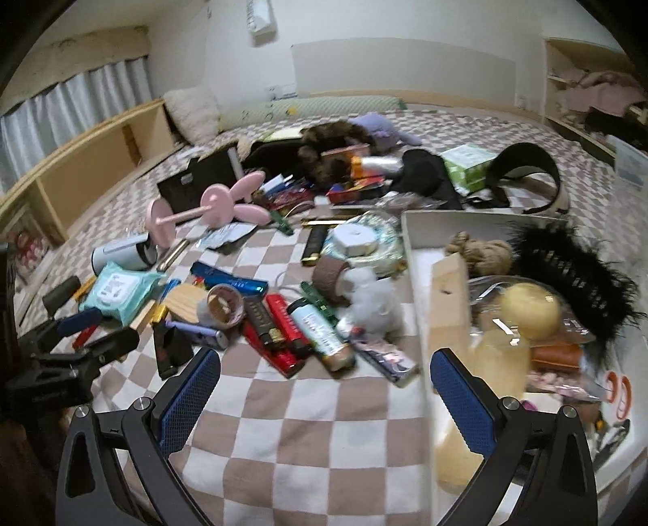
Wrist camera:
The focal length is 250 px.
1. Does the camera see the wooden block at (x=448, y=300) from a shorter distance than the checkered bedspread at (x=292, y=429)? Yes or no?
No.
2. Does the camera see the spot at pixel (x=160, y=278) from a shorter distance than the yellow ball at (x=529, y=310)? Yes or no?
No.
3. Does the camera see the spot at pixel (x=348, y=99) from a shorter distance than the spot at pixel (x=147, y=266)? Yes or no?
No.
